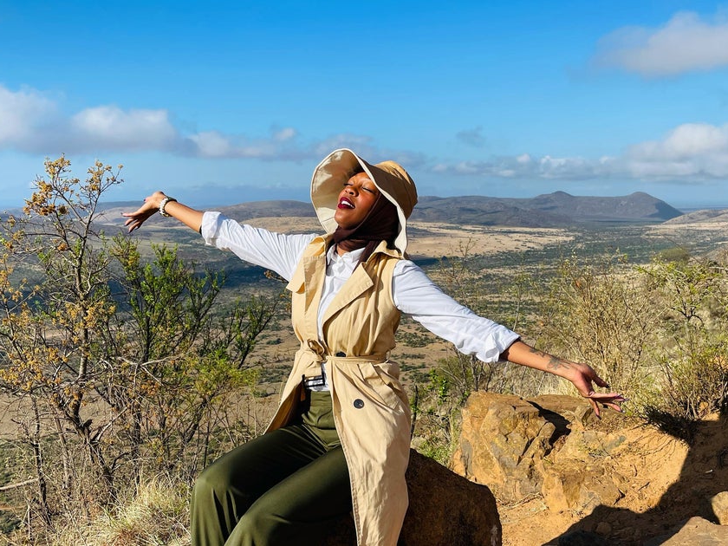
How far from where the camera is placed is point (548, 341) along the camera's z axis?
12.0 metres

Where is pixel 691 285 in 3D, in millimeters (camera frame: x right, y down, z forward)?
(3740, 144, 6803)

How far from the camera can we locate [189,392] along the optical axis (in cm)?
988

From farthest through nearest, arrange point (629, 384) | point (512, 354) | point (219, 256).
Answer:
point (219, 256) > point (629, 384) > point (512, 354)

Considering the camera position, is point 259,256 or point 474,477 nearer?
point 259,256

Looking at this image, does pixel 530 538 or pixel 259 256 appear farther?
pixel 530 538

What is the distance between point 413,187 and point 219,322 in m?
11.7

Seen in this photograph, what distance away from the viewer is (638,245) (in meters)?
67.1

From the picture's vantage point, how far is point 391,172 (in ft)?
8.61

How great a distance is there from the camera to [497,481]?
5.02m

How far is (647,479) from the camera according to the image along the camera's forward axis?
435cm

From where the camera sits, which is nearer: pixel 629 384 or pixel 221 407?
pixel 629 384

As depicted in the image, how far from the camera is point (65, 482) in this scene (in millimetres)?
7833

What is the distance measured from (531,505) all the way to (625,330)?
5376 millimetres

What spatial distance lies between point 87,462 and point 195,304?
4.39 meters

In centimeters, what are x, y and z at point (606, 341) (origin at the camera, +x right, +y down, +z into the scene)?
(375, 105, 931)

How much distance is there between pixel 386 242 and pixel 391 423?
738 millimetres

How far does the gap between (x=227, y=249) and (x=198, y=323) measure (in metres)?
10.1

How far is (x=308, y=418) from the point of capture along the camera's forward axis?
8.64 ft

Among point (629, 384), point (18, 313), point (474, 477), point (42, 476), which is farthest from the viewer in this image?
point (18, 313)

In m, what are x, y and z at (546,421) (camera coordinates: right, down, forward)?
(1.55, 1.26, 5.14)

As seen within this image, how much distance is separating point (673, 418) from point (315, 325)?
343 cm

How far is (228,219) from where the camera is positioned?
3182 millimetres
